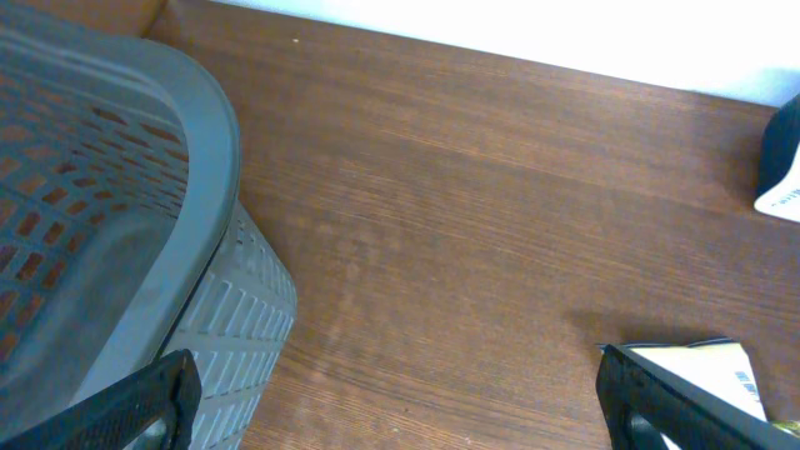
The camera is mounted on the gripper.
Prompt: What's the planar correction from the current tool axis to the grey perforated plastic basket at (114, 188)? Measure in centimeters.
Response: left 26.8 centimeters, down 6.1 centimeters

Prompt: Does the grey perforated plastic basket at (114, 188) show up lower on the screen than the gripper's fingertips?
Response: no

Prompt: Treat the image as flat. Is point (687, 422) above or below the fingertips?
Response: below

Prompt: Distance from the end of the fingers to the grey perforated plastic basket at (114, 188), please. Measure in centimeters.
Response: ~39.3 centimeters

